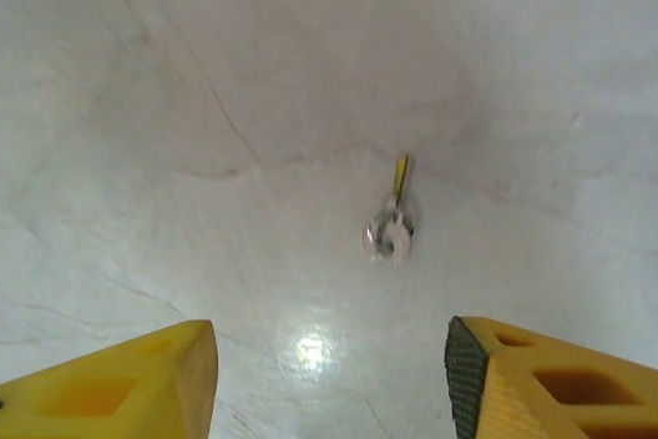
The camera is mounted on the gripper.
Question: Exercise: find the lateral displacement from the fingertips to the key at [391, 225]. Tell me briefly.
Answer: Best guess: 19 mm right.

Question: Estimate how far from the lens the key at [391, 225] is. Answer in a sentence.
Answer: The camera is 154 mm from the key at [391, 225].

